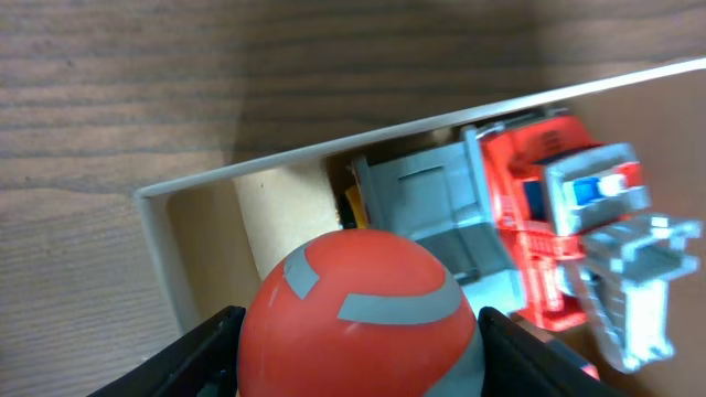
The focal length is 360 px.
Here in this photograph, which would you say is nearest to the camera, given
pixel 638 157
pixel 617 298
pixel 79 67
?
pixel 617 298

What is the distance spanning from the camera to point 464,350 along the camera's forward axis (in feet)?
0.256

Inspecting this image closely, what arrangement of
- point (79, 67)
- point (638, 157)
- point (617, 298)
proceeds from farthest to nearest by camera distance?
point (638, 157) > point (79, 67) > point (617, 298)

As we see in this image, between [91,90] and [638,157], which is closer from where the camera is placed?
[91,90]

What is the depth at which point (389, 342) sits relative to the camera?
73mm

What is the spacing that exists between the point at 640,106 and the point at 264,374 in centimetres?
26.0

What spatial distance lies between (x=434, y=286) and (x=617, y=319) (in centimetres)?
9.7

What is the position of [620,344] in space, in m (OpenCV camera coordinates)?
(0.101, 0.056, 0.136)

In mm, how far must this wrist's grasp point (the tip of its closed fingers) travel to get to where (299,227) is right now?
105

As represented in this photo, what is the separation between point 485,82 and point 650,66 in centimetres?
10.9

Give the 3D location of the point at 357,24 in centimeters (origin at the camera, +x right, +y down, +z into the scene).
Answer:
(0.0, -9.2, 18.9)

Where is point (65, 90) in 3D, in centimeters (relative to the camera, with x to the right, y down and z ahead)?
(-14.1, -5.2, 17.1)

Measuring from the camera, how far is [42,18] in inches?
6.58

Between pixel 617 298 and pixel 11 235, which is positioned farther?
pixel 11 235

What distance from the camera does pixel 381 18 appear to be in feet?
0.623

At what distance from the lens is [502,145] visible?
0.155m

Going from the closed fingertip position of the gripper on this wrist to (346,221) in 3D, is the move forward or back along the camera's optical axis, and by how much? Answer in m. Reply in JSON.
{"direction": "forward", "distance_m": 0.101}

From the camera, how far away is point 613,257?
125 mm

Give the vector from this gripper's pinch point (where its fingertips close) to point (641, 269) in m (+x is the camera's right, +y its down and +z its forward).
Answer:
(0.100, -0.009, 0.029)

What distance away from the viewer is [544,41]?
0.205 m

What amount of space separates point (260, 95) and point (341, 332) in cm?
14.5

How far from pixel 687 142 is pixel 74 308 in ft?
1.215

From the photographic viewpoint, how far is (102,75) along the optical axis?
0.568 ft

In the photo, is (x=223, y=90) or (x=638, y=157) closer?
(x=223, y=90)

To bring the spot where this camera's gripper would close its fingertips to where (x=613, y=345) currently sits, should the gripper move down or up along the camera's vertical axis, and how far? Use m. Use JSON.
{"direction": "down", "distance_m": 0.023}

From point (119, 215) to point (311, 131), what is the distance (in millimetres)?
107

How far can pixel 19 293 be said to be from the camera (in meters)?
0.178
